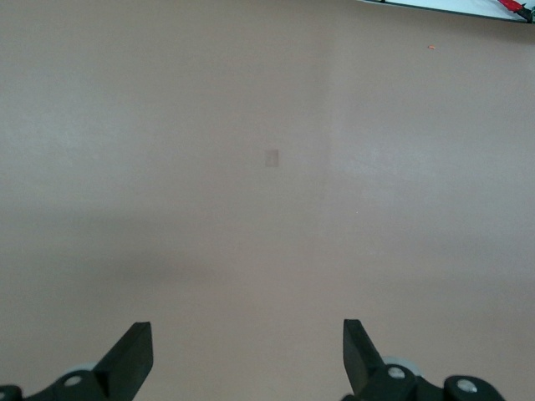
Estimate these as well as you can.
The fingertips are four hundred one millimetres off the floor.
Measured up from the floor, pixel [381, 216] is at zero millimetres.
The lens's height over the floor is five hundred sixty-one millimetres.
